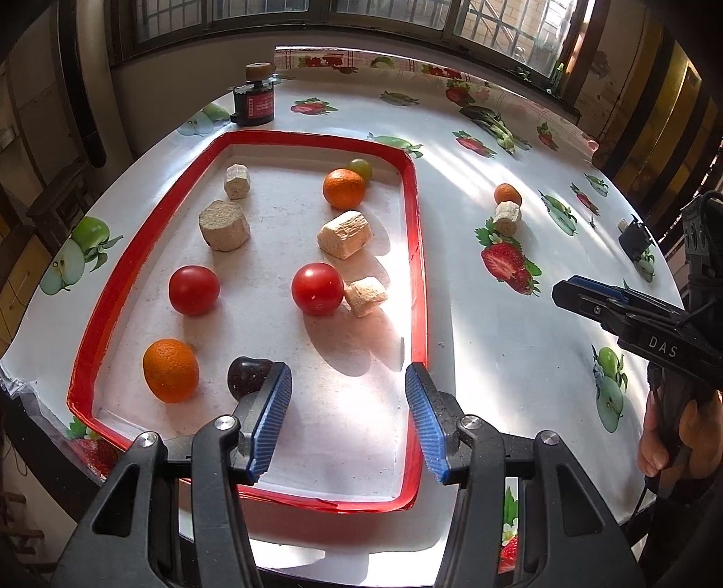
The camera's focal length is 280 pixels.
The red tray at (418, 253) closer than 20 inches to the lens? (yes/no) yes
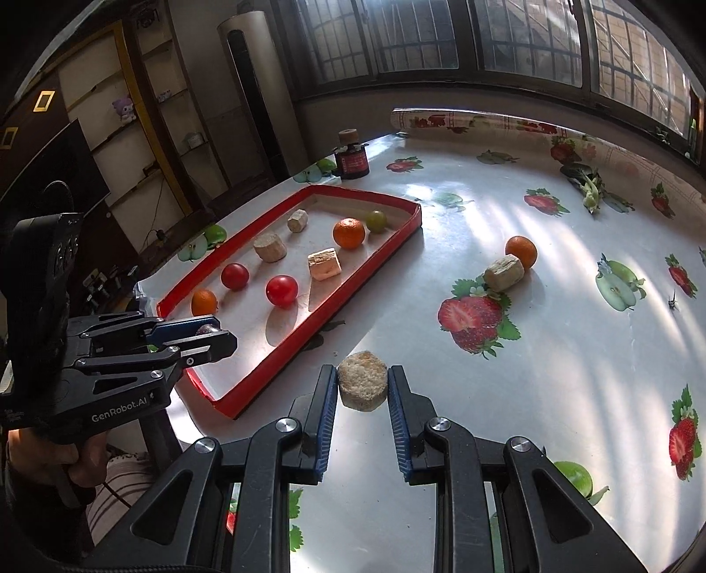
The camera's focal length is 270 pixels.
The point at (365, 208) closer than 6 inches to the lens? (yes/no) no
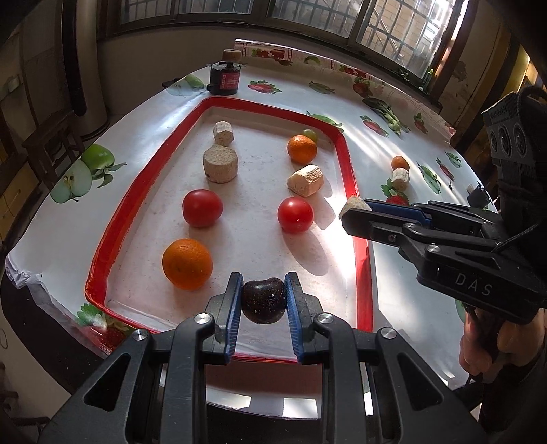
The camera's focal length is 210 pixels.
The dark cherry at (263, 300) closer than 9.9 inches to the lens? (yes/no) yes
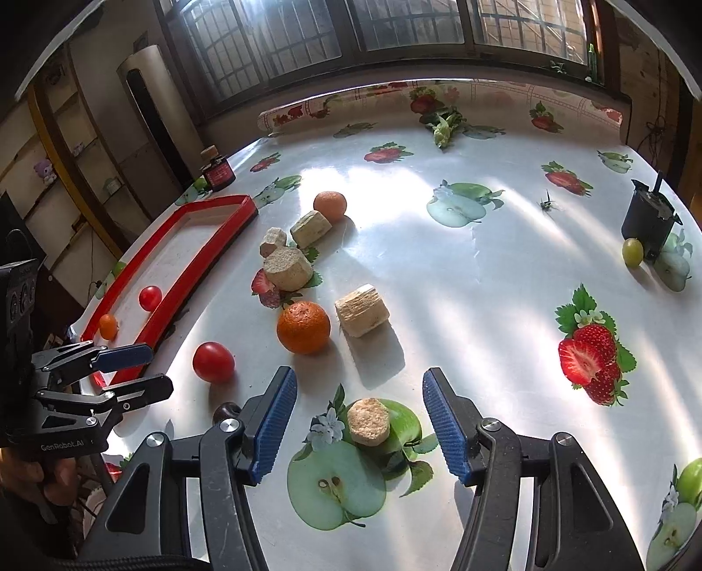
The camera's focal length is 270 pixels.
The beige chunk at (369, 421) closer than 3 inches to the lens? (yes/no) no
